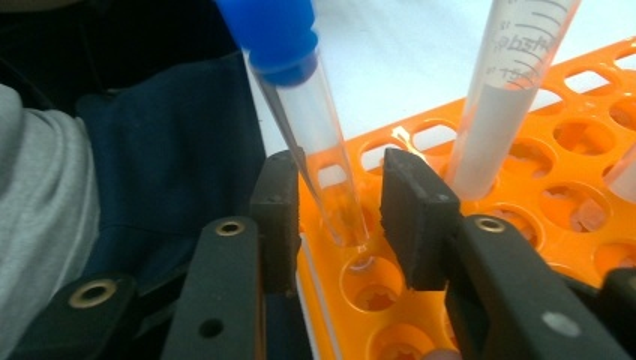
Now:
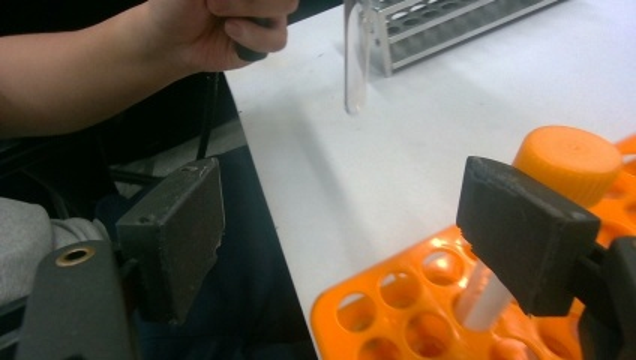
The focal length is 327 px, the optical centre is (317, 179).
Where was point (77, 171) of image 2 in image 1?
[58, 67]
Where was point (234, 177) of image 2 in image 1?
[224, 82]
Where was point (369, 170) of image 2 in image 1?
[370, 70]
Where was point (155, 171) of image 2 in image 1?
hidden
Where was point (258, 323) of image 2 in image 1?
hidden
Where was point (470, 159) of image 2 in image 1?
on the gripper
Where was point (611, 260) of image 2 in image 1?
on the gripper
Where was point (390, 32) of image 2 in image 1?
out of view
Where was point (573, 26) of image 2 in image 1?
out of view
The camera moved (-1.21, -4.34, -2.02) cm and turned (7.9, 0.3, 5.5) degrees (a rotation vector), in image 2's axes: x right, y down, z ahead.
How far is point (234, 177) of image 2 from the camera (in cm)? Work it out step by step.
Same point in image 1: (224, 82)
Lens distortion: small
With the camera's turn undone = (224, 82) rotated by (-7.9, -0.3, -5.5) degrees = (218, 138)
Shift in y = 138 - 177 = -39 px
Pixels from centre = 138 - 179 = -41 px
Depth = (focal length * move down - pixels from centre * move ahead) / shift = (327 * (-4.34) - (-41) * (-2.02)) / (-39) = (-1419.18 - 82.82) / (-39) = -1502 / (-39) = 38.5 cm
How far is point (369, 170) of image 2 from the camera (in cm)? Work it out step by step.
Same point in image 1: (370, 70)
Lens distortion: small
With the camera's turn undone = (370, 70) rotated by (-7.9, -0.3, -5.5) degrees = (358, 114)
Shift in y = 114 - 170 = -56 px
Pixels from centre = 114 - 179 = -65 px
Depth = (focal length * move down - pixels from centre * move ahead) / shift = (327 * (-4.34) - (-65) * (-2.02)) / (-56) = (-1419.18 - 131.3) / (-56) = -1550.48 / (-56) = 27.7 cm
